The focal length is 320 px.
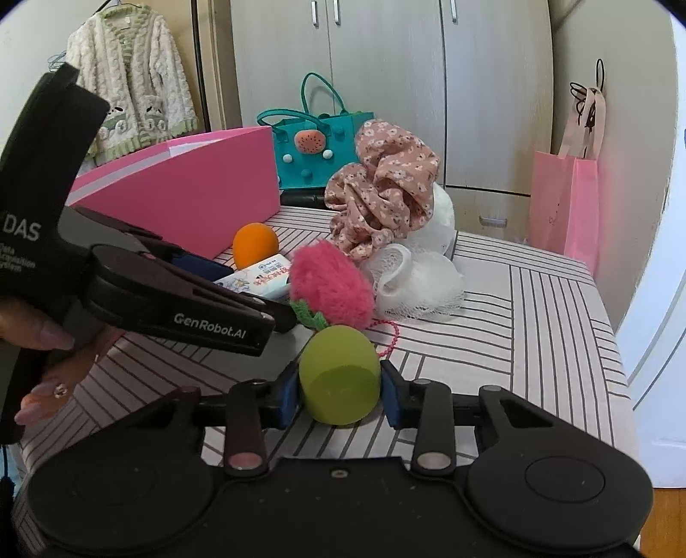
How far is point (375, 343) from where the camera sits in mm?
195

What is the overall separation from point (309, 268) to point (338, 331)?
55 millimetres

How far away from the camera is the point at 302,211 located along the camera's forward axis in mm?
387

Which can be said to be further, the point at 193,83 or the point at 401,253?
the point at 193,83

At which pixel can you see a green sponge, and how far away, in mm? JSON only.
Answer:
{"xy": [341, 380], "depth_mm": 123}

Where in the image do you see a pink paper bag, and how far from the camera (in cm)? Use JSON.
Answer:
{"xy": [564, 206], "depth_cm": 50.7}

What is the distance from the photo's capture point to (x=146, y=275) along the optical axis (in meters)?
0.099

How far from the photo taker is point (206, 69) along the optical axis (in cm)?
98.2

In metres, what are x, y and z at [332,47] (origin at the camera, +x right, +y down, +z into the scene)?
(-0.019, -0.779, 0.771)

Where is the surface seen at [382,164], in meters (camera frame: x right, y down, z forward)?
(0.028, -0.085, 0.191)

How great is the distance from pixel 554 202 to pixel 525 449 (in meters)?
0.778

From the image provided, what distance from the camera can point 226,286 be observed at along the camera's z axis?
0.704ft

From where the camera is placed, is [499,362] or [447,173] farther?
[447,173]

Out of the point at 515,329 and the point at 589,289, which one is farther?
the point at 589,289

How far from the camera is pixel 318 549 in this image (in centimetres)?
3.6

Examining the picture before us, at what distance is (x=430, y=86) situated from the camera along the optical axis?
0.777m

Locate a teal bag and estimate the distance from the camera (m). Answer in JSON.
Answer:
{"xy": [320, 150], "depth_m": 0.795}

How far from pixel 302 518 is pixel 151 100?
1366mm

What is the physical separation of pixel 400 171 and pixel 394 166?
11 millimetres

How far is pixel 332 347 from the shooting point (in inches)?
5.06
